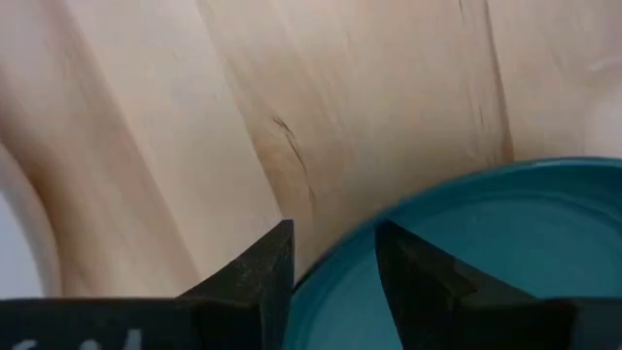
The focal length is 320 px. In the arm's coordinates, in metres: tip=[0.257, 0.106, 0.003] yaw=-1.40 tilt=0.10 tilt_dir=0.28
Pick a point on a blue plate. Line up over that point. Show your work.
Blue plate: at (523, 218)
Going straight down, the gripper lands at: (336, 214)
Offset right in the image ≈ 0.068 m
Offset up in the image ≈ 0.002 m
Image right, in the arm's axes = (cos(yaw), sin(yaw)) = (cos(-1.40), sin(-1.40)) = (0.170, -0.985)
Image up, in the arm's axes = (-sin(yaw), cos(yaw)) = (0.985, 0.170)
Move = offset right × image right + offset up × image up = 0.068 × (0.170, -0.985) + 0.002 × (0.985, 0.170) = (0.014, -0.067) m
New position = tip + move = (0.257, 0.106) + (0.014, -0.067) = (0.271, 0.039) m
Distance to move = √(0.014² + (-0.067)²) = 0.068 m
Lined up before moving (within 0.02 m)? 0.068 ≥ 0.02, so no
